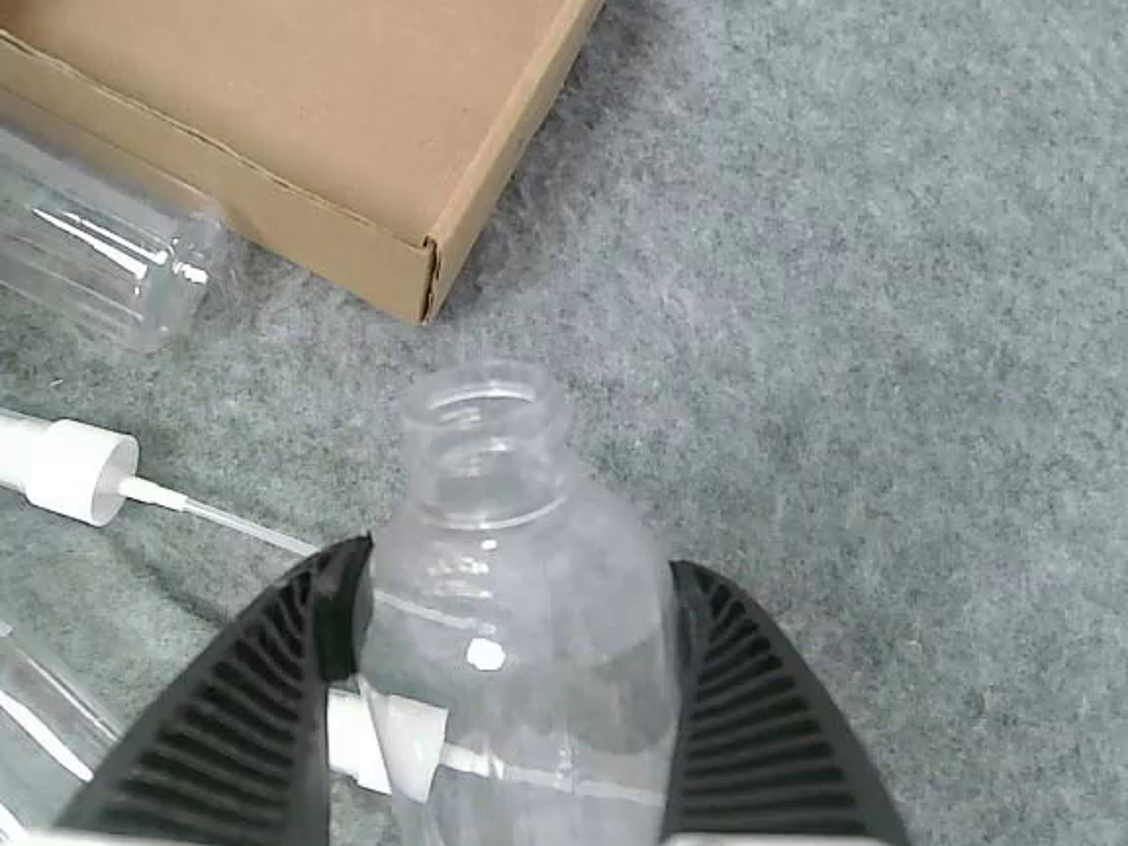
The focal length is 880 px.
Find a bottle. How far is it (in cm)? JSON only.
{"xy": [516, 649], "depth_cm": 12.4}
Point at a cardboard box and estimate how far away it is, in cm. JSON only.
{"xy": [355, 106], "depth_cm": 25.7}
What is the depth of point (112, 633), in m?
0.219
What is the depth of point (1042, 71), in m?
0.292
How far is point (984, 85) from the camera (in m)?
0.288
